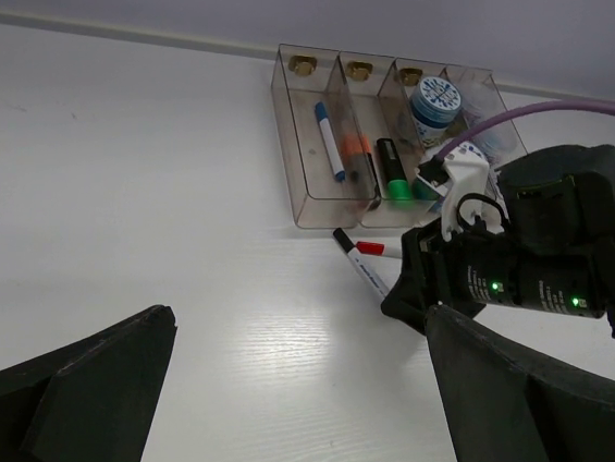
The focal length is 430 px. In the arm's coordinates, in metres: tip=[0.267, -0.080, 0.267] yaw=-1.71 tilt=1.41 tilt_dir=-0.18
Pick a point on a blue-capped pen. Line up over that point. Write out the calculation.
Blue-capped pen: at (329, 141)
Spot straight below the gripper: (234, 428)
Error right in the image ≈ 0.088 m
Error up in the image ≈ 0.349 m
Image right, in the arm's axes = (cos(yaw), sin(yaw)) = (cos(-1.71), sin(-1.71)) = (-0.139, -0.990)
Image up, in the arm's axes = (-sin(yaw), cos(yaw)) = (0.990, -0.139)
Move = error right × image right + error up × image up = 0.088 × (-0.139, -0.990) + 0.349 × (0.990, -0.139) = (0.333, -0.136) m
Goal = tip + move = (0.267, -0.080) + (0.333, -0.136) = (0.600, -0.216) m
Length of the move = √(0.333² + (-0.136)²) = 0.360 m
Lined up before the move (within 0.02 m)? 0.360 ≥ 0.02, so no
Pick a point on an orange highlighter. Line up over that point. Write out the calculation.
Orange highlighter: at (351, 152)
Spot straight below the gripper: (234, 428)
Error right in the image ≈ 0.109 m
Error up in the image ≈ 0.316 m
Image right, in the arm's axes = (cos(yaw), sin(yaw)) = (cos(-1.71), sin(-1.71)) = (-0.139, -0.990)
Image up, in the arm's axes = (-sin(yaw), cos(yaw)) = (0.990, -0.139)
Move = error right × image right + error up × image up = 0.109 × (-0.139, -0.990) + 0.316 × (0.990, -0.139) = (0.298, -0.152) m
Goal = tip + move = (0.267, -0.080) + (0.298, -0.152) = (0.565, -0.232) m
Length of the move = √(0.298² + (-0.152)²) = 0.335 m
Lined up before the move (within 0.02 m)? 0.335 ≥ 0.02, so no
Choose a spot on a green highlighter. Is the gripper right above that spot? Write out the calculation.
Green highlighter: at (392, 168)
Spot straight below the gripper: (234, 428)
Error right in the image ≈ 0.169 m
Error up in the image ≈ 0.314 m
Image right, in the arm's axes = (cos(yaw), sin(yaw)) = (cos(-1.71), sin(-1.71)) = (-0.139, -0.990)
Image up, in the arm's axes = (-sin(yaw), cos(yaw)) = (0.990, -0.139)
Move = error right × image right + error up × image up = 0.169 × (-0.139, -0.990) + 0.314 × (0.990, -0.139) = (0.287, -0.211) m
Goal = tip + move = (0.267, -0.080) + (0.287, -0.211) = (0.554, -0.291) m
Length of the move = √(0.287² + (-0.211)²) = 0.356 m
Lined up (within 0.02 m)? 0.356 ≥ 0.02, so no
